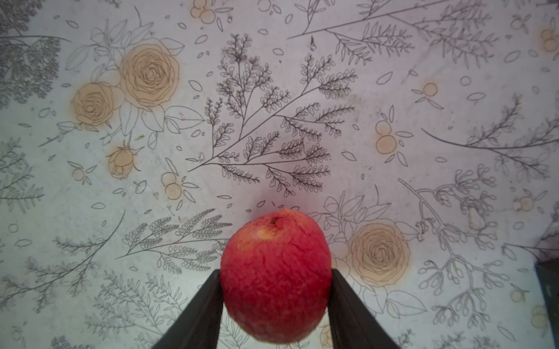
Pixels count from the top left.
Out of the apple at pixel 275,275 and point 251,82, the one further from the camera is point 251,82.
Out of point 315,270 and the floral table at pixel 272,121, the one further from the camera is the floral table at pixel 272,121.
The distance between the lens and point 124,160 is thirteen centimetres.
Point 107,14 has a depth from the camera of thirteen centimetres.
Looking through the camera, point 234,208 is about thirteen centimetres away.
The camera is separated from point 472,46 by twelve centimetres.
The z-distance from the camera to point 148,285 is thirteen centimetres.
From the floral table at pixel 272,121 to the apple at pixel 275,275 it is eight centimetres.
